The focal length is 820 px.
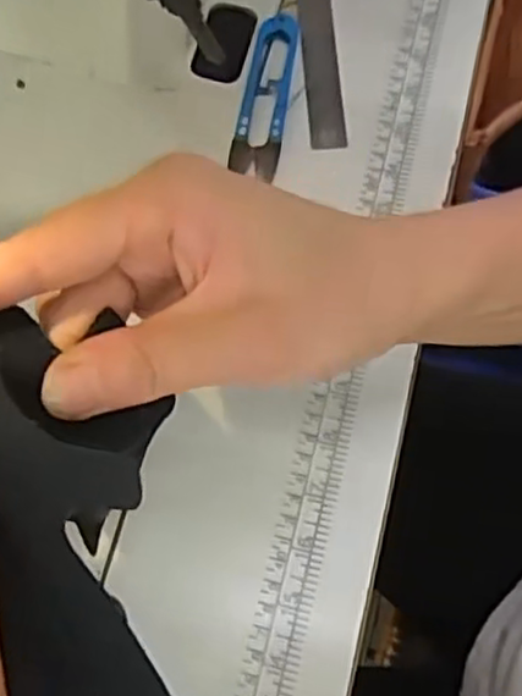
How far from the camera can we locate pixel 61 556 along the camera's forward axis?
0.644 feet

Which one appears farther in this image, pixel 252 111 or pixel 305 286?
pixel 252 111

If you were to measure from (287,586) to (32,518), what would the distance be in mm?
183

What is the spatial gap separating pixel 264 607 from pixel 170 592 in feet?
0.14

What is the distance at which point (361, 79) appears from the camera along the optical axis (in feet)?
1.52

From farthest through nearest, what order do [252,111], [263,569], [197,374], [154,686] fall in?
[252,111] → [263,569] → [197,374] → [154,686]

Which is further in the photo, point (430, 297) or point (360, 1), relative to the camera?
point (360, 1)

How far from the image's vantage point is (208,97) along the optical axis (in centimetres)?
46.4

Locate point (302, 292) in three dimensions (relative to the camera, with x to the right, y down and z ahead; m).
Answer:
(0.011, -0.015, 0.225)

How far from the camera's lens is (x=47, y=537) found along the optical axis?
0.643 ft

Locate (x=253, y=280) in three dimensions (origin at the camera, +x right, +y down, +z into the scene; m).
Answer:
(-0.002, -0.018, 0.219)

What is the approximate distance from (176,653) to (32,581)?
0.569ft

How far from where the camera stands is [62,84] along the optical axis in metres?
0.45

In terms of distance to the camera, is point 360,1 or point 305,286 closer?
point 305,286

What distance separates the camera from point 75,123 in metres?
0.45

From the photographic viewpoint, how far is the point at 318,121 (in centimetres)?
45.5

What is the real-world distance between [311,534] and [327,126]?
220 mm

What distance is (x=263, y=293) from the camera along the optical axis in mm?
220

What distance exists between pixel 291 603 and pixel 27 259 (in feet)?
0.69

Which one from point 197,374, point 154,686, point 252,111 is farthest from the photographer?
point 252,111

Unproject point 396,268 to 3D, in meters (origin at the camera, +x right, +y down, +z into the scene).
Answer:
(0.038, -0.023, 0.243)

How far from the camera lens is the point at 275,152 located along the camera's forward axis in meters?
0.45

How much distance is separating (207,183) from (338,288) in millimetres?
46
